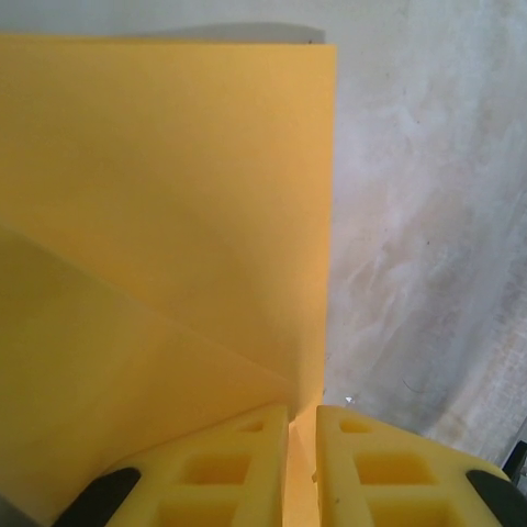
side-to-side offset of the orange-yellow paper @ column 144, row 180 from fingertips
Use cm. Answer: 2.0 cm to the left
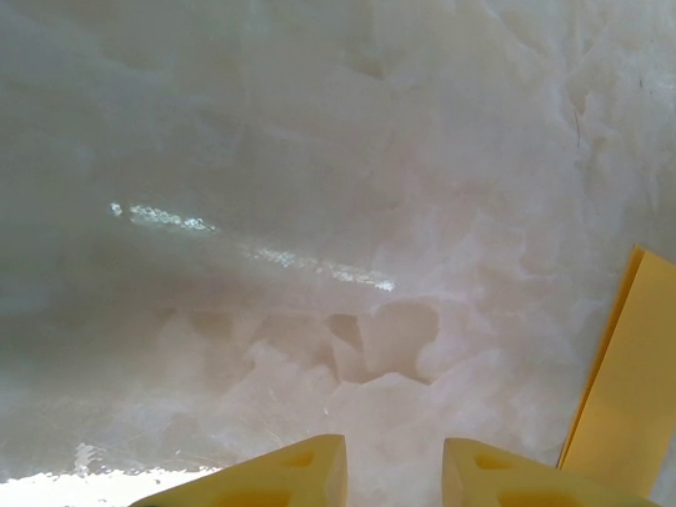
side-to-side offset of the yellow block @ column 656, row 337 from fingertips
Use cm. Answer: 13.0 cm to the right
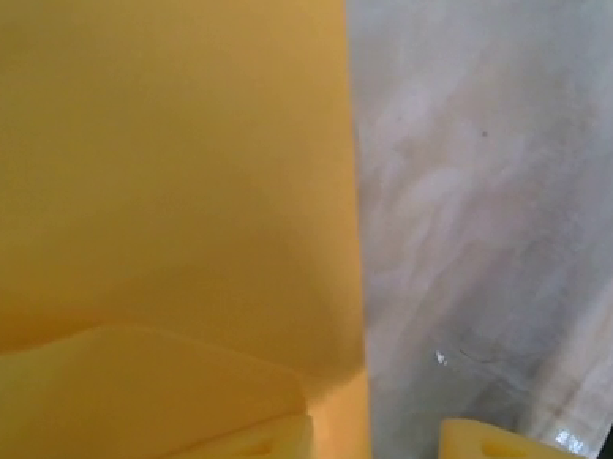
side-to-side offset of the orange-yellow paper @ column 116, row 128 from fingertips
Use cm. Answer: 2.5 cm to the left
